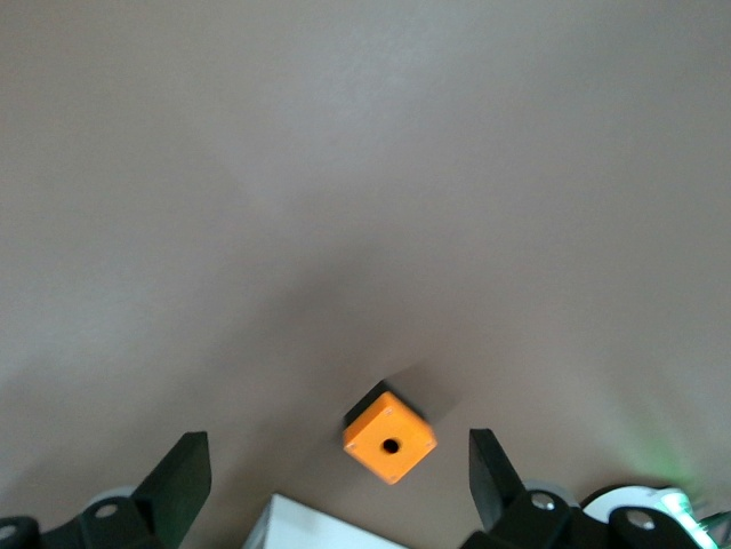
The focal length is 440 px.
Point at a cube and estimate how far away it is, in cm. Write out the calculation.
Position in the image: (388, 437)
Opposite edges: (362, 412), (415, 465)
Apparent span = sqrt((415 - 362)^2 + (465 - 412)^2) = 75 px
True span ≈ 8.6 cm
Distance = focal length * true span / apparent span = 440 * 8.6 / 75 = 50.5 cm
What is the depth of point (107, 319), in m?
0.498
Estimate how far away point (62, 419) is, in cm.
52.5
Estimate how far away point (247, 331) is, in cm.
51.4
